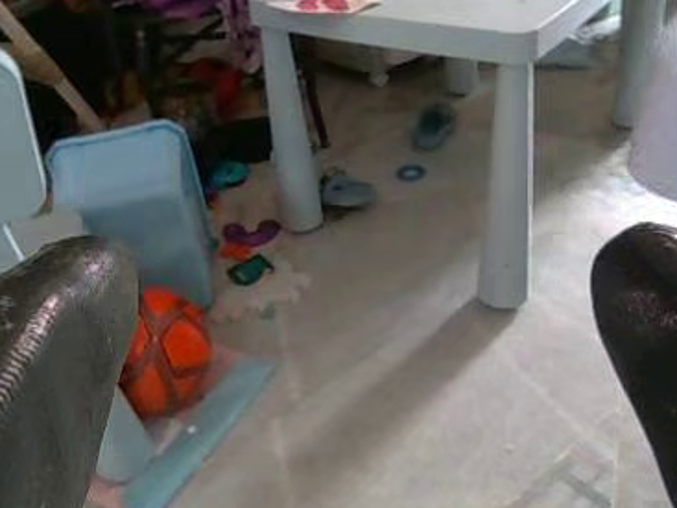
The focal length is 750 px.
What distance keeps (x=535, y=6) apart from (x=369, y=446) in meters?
0.647

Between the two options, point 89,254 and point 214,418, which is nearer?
point 89,254

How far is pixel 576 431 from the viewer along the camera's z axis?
1.020 metres

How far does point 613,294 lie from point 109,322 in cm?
6.3

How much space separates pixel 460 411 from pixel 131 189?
57.0 cm

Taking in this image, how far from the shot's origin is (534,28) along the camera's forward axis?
3.197 feet

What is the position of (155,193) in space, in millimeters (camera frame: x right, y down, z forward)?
(-268, -90, 1104)

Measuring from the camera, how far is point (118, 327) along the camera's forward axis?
97 millimetres

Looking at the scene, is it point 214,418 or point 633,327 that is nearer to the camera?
point 633,327

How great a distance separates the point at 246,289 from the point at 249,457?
352 mm

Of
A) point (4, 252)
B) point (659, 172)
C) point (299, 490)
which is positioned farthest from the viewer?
point (299, 490)

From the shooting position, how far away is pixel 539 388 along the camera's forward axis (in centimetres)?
108.2

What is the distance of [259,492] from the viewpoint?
0.996 metres

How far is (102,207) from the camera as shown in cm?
109.0

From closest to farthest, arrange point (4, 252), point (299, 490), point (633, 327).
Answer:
point (633, 327) → point (4, 252) → point (299, 490)

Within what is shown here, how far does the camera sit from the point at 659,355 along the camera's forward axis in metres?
0.085

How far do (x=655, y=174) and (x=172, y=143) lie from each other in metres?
1.031

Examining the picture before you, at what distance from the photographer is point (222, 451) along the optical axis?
105.3 cm

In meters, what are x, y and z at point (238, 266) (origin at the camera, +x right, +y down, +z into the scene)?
(-0.179, 0.023, 1.354)

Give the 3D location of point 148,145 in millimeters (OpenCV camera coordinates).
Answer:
(-297, -171, 1173)

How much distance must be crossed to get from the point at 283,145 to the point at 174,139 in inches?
8.76

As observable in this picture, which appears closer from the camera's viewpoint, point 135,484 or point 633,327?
point 633,327

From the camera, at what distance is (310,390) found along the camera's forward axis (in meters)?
1.125
